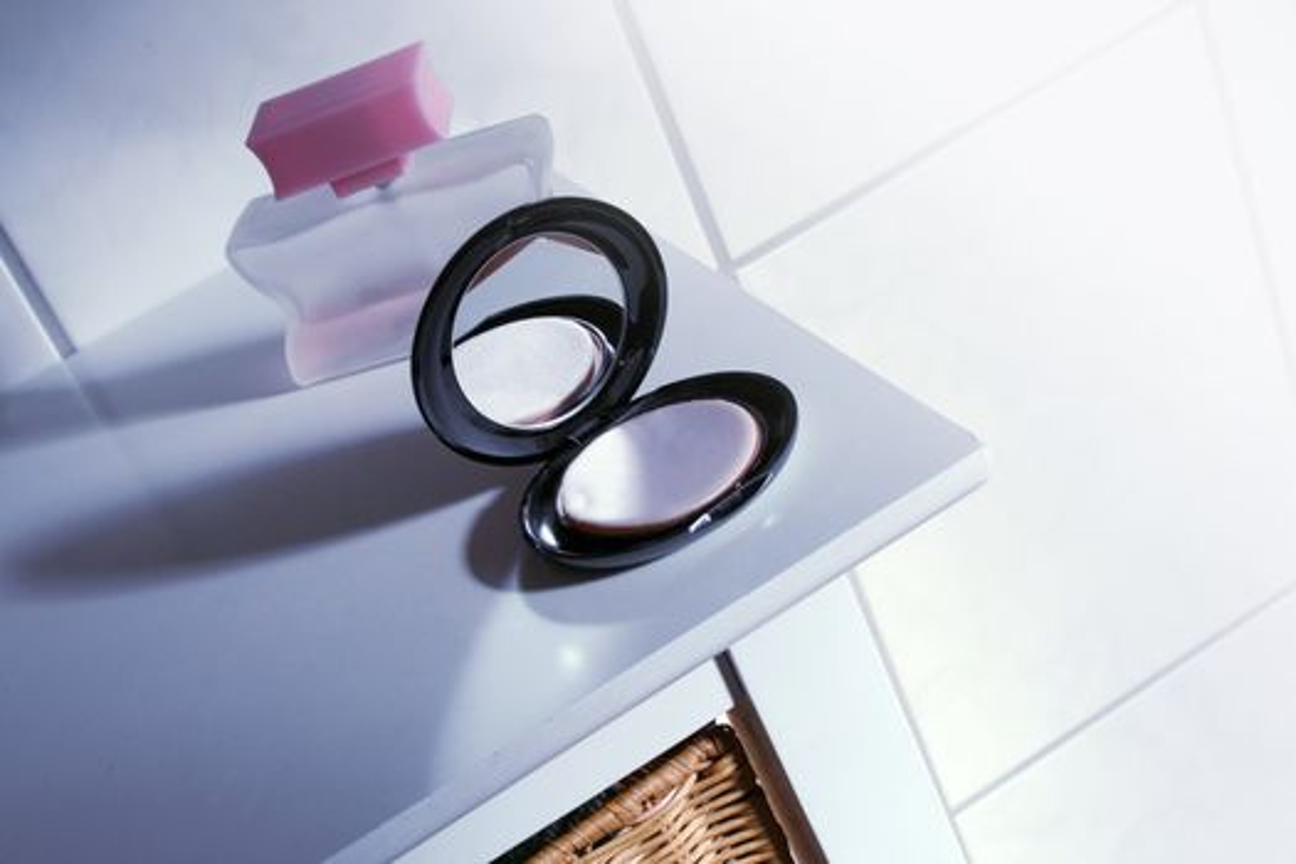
Question: the compact lid at pixel [573, 302], width
A. 3.3 cm
B. 7.0 cm
C. 14.8 cm
Answer: B

Question: I'd like the real length of the pink bottle cap, please.
A. 17.3 cm
B. 9.5 cm
C. 5.2 cm
Answer: C

Question: Set the gripper width for the black compact case: how wide is it?
A. 5.7 cm
B. 2.9 cm
C. 1.4 cm
Answer: A

Question: Can the hand, opened 10 cm, get around the frosted glass bottle at pixel [371, 208]?
A. Yes
B. No
Answer: A

Question: Based on this photo, what's the distance between the black compact case at pixel [603, 396] and the frosted glass bottle at pixel [371, 208]?
A. 6.5 cm
B. 11.6 cm
Answer: B

